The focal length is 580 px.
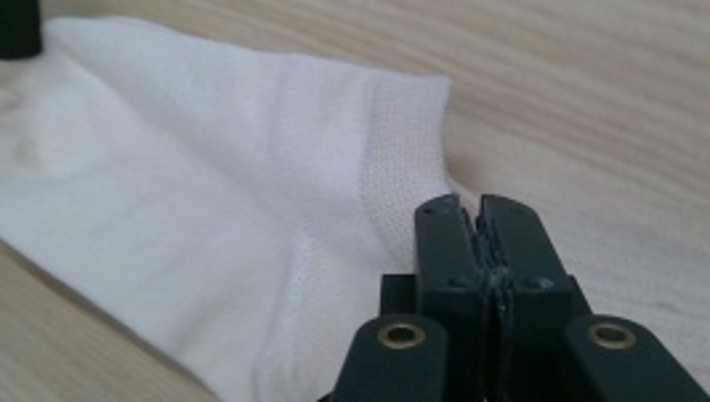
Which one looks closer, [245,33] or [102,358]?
[102,358]

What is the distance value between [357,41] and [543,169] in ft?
0.243

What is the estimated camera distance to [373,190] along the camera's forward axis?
0.432 ft

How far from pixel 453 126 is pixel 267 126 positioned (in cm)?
5.1

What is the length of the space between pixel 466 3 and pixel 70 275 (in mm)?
140

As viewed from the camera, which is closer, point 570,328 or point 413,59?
point 570,328

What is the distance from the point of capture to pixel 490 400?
0.079 meters

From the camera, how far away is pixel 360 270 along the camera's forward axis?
13.2cm

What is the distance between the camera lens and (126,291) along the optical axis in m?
0.163

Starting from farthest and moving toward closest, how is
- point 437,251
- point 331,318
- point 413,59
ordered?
point 413,59
point 331,318
point 437,251

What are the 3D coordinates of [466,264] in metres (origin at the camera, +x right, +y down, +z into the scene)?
(0.016, 0.009, 0.081)

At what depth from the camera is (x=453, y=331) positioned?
76 millimetres

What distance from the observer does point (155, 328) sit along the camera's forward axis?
0.499 feet

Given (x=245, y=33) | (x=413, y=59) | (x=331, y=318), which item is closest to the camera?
(x=331, y=318)

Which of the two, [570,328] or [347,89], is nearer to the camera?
[570,328]

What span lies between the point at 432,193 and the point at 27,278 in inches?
5.05

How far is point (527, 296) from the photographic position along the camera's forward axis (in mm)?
73

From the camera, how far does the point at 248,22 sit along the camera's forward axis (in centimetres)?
20.2

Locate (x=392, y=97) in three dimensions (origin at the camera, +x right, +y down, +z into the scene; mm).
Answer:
(10, -27, 149)

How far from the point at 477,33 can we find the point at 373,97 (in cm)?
4.1

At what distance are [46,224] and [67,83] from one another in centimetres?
4.9

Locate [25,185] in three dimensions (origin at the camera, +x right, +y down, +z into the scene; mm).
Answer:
(-101, -5, 192)

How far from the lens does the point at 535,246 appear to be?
84mm
